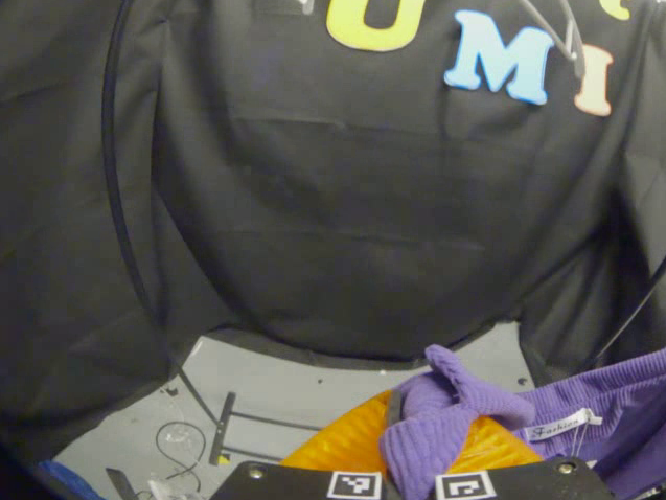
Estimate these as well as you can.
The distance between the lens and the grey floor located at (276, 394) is 97.7 cm.
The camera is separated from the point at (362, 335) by 114.9 cm.
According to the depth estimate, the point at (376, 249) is 103.5 cm from the camera.
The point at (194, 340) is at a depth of 106.8 cm.
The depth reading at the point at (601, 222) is 96.5 cm.
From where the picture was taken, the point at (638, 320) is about 72.6 cm away.
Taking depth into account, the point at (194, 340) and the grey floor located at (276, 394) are 34.9 cm apart.
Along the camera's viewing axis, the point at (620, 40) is 64.1 cm out.
